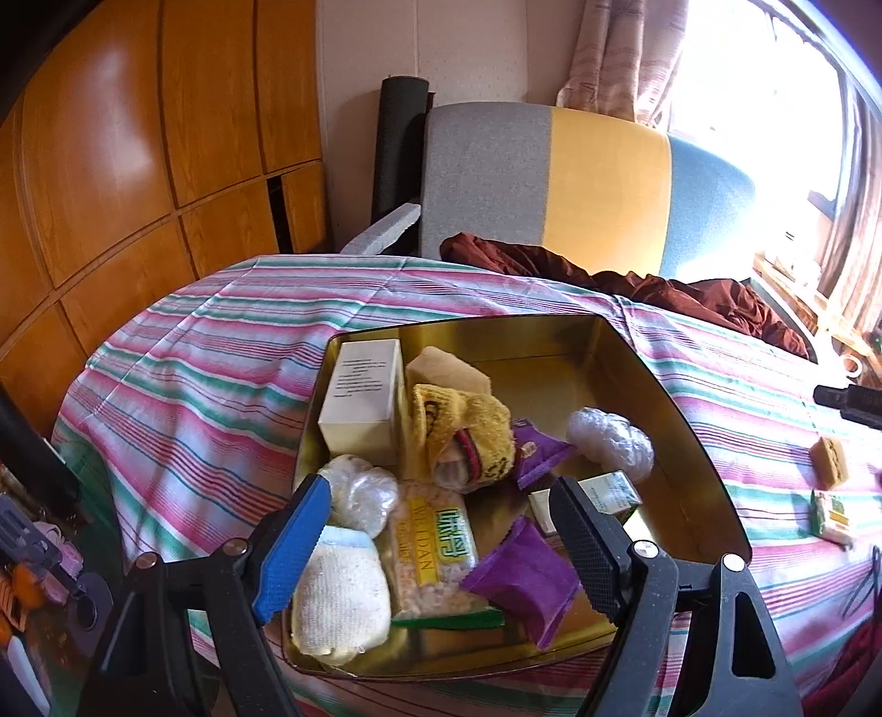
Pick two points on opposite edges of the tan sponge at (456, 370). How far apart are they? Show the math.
True span: about 5.9 cm
Edge pixels: (409, 362), (485, 375)
Span in pixels = sqrt((485 - 409)^2 + (375 - 362)^2) = 77 px
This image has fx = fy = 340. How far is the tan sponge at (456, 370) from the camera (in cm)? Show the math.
Distance = focal length * true span / span in pixels = 340 * 5.9 / 77 = 26.1 cm
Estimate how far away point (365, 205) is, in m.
1.222
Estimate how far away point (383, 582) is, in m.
0.160
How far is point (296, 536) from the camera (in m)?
0.084
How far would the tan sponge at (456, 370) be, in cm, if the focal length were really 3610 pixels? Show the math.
Distance = focal length * true span / span in pixels = 3610 * 5.9 / 77 = 276.6 cm
